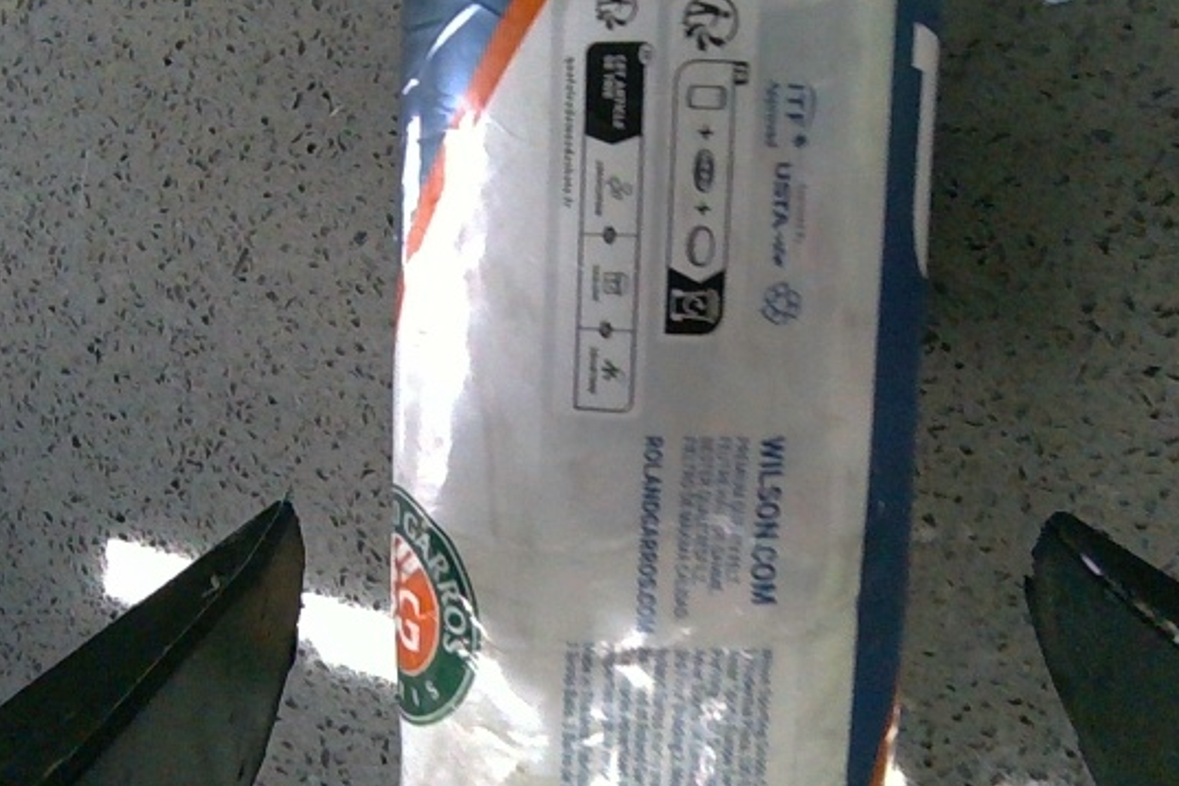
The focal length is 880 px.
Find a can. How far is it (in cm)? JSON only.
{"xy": [672, 7], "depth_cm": 8.8}
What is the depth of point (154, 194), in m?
0.202
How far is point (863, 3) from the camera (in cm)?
9.1
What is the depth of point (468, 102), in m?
0.095
